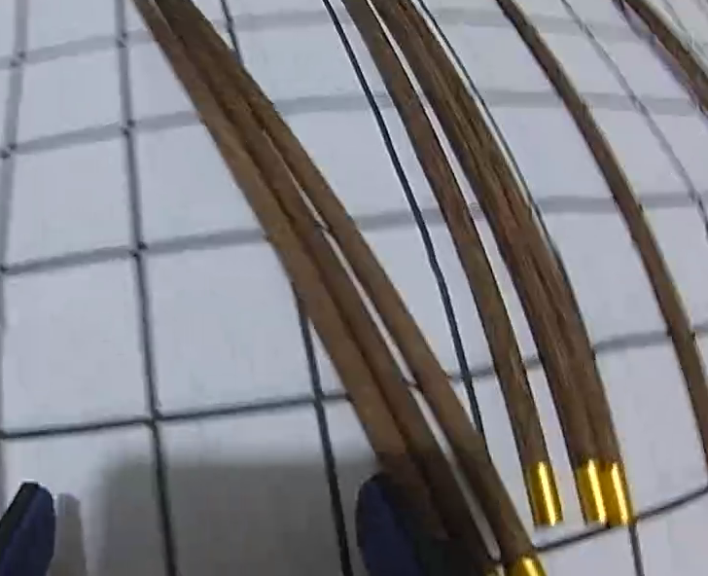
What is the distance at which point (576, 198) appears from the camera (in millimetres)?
190

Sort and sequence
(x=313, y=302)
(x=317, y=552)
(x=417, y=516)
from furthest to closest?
(x=313, y=302), (x=317, y=552), (x=417, y=516)

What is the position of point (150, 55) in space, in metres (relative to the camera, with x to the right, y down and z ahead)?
(-0.067, -0.083, 0.191)

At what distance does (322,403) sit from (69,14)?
177 mm

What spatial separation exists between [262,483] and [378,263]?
67 millimetres

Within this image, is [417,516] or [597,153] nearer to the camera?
[417,516]

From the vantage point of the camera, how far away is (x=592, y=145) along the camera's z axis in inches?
7.99

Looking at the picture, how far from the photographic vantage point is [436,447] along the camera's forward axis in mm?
143

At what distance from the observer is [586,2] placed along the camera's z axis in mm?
255

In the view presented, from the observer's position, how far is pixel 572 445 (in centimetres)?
14.9

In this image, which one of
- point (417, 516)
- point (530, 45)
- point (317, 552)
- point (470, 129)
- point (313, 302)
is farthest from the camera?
point (530, 45)

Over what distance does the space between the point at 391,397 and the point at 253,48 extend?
13.0cm

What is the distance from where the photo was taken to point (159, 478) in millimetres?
128

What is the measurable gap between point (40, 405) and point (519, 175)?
0.519 ft

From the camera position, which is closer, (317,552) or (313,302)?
(317,552)

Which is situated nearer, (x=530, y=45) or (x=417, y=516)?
(x=417, y=516)

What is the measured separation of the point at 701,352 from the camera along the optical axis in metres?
0.174

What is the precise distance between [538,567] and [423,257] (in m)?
0.088

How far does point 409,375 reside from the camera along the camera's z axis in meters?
0.153

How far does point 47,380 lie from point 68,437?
0.053ft

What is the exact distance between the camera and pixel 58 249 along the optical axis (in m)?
0.150

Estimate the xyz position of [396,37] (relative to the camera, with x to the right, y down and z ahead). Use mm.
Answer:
(19, -92, 209)

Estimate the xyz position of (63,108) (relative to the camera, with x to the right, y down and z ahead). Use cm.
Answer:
(-9.2, -6.2, 17.5)
